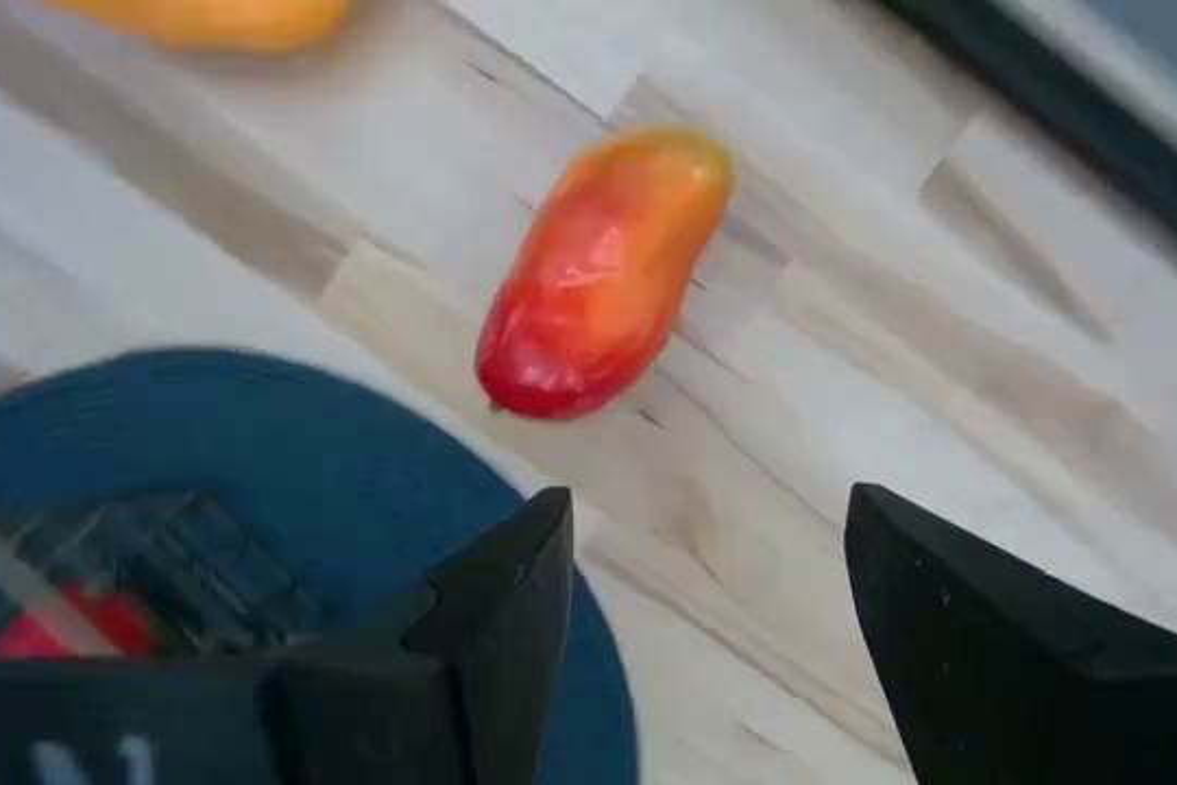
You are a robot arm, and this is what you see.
- the pepper @ [598, 271] estimated length: 112mm
- the pepper @ [598, 271] aperture needed: 61mm
- camera depth of the pepper @ [598, 271]: 235mm
